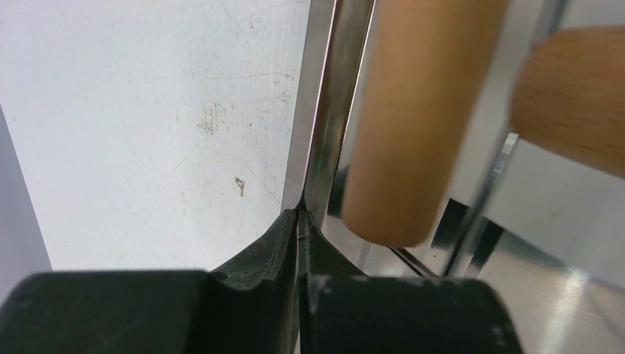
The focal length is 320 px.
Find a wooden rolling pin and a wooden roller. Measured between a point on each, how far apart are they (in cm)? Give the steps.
Wooden rolling pin: pixel (437, 35), depth: about 8.7 cm
Wooden roller: pixel (567, 117), depth: about 7.4 cm
Difference across the image: about 3.6 cm
Depth difference = 8.7 - 7.4 = 1.3 cm
Distance = sqrt(difference across the image^2 + depth difference^2) = sqrt(3.6^2 + 1.3^2) = 3.8 cm
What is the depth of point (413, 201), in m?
0.107
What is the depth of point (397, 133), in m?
0.099
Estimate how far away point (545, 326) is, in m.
0.120
